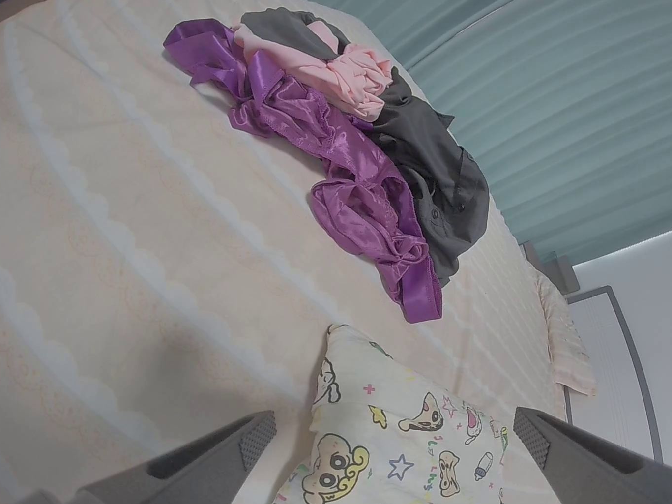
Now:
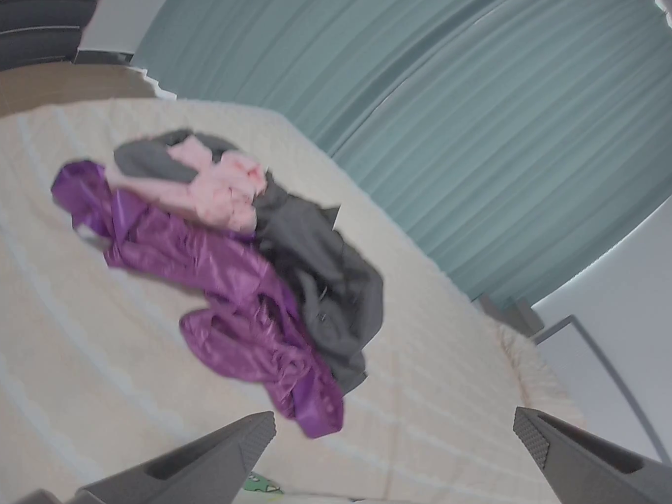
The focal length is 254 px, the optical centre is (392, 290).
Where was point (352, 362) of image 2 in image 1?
[454, 261]
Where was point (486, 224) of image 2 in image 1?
[549, 172]
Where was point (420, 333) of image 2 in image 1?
[482, 258]
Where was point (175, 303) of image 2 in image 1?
[300, 173]
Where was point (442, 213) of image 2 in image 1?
[507, 151]
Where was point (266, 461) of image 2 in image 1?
[382, 333]
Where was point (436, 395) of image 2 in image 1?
[492, 316]
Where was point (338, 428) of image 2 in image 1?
[439, 315]
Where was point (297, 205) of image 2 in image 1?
[420, 107]
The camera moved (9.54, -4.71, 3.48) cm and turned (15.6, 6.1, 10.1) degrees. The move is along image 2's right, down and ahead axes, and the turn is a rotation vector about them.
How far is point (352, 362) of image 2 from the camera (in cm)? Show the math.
Same point in image 1: (454, 261)
Lens distortion: small
Without the rotation = (454, 261) rotated by (-15.6, -6.1, -10.1) degrees = (426, 322)
Parallax in x = 426 - 352 = 74 px
Pixels from centre = 426 - 392 = 34 px
Depth = (focal length * move right - pixels from centre * move ahead) / parallax = (254 * 9.54 - 34 * 3.48) / 74 = (2423.16 - 118.32) / 74 = 2304.84 / 74 = 31.1 cm
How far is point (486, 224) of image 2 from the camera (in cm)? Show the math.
Same point in image 1: (549, 172)
Lens distortion: too large to triangulate
Estimated depth ≈ 147.8 cm
